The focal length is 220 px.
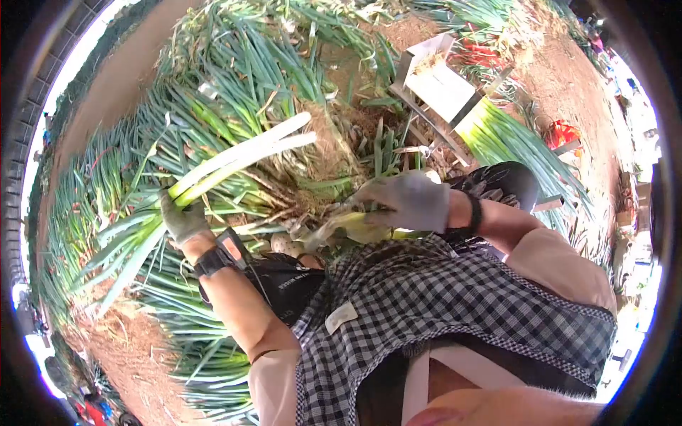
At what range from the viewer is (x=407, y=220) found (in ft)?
0.93

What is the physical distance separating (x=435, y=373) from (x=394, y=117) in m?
0.91

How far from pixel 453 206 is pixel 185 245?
0.42 m

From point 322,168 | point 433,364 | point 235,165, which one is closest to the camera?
point 433,364

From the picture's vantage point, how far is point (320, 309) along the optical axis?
1.292ft

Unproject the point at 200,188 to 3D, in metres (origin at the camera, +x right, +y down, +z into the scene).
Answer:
(-0.243, -0.043, 0.338)

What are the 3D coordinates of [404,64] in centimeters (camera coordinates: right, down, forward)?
(22.4, -47.6, 55.8)

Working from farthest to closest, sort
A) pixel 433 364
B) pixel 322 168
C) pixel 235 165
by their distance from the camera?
pixel 322 168
pixel 235 165
pixel 433 364

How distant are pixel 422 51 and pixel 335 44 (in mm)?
521

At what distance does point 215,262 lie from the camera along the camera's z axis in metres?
0.32

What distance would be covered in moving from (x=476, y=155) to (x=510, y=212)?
43.6 centimetres

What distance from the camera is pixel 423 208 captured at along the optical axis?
0.892ft

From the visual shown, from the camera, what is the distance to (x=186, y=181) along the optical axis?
1.055ft

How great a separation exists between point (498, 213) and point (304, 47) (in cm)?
114.7

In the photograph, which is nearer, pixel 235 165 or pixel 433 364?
pixel 433 364

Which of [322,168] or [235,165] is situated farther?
[322,168]

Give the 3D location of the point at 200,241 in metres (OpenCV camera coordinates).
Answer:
(-0.220, 0.048, 0.307)

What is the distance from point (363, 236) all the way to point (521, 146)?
2.215 ft

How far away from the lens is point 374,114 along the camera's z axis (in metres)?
0.85

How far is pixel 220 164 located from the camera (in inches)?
13.21

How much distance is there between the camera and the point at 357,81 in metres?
0.87

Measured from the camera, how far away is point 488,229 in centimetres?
26.0

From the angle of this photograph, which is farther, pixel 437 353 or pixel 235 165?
pixel 235 165
